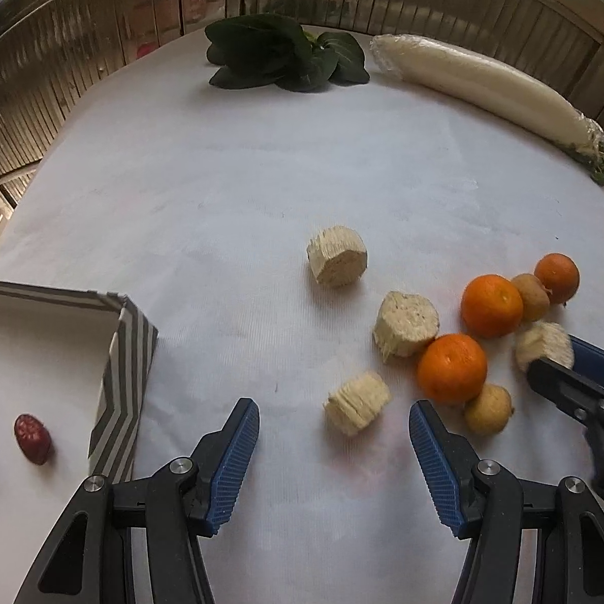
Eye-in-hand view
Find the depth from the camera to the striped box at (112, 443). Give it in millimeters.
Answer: The estimated depth of the striped box at (112, 443) from the camera is 93 mm.
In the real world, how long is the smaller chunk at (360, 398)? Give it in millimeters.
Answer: From one end to the other, the smaller chunk at (360, 398) is roughly 25 mm.
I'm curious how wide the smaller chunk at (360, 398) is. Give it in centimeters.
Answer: The real width of the smaller chunk at (360, 398) is roughly 1.8 cm.
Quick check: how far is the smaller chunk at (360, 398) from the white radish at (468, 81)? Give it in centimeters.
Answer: The Euclidean distance from the smaller chunk at (360, 398) to the white radish at (468, 81) measures 33.7 cm.
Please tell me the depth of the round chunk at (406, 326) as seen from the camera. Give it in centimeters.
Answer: Seen from the camera, the round chunk at (406, 326) lies at a depth of 13.1 cm.
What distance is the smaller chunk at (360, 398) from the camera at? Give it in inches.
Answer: The distance from the camera to the smaller chunk at (360, 398) is 4.4 in.
